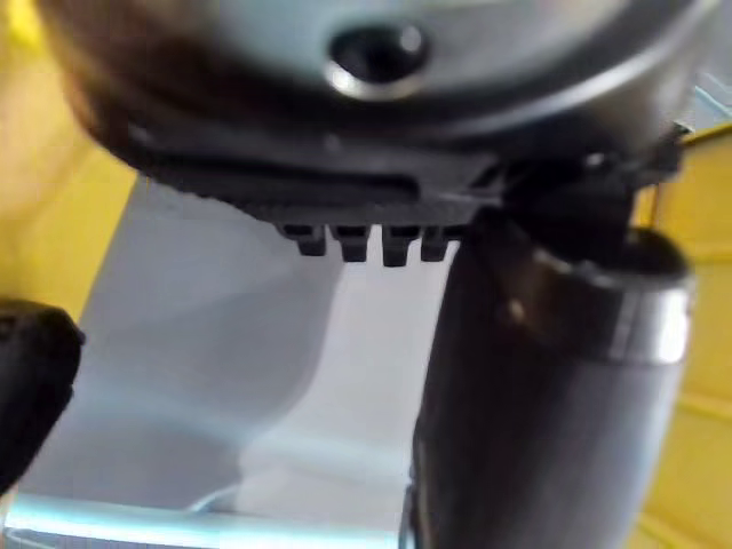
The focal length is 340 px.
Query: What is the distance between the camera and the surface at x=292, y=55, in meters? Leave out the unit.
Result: 0.042
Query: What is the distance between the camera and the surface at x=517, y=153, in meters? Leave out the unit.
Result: 0.047
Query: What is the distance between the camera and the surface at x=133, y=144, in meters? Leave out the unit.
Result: 0.048
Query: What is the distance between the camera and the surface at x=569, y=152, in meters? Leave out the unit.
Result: 0.046
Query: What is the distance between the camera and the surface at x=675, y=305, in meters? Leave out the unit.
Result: 0.043
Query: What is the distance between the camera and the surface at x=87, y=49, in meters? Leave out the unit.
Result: 0.043
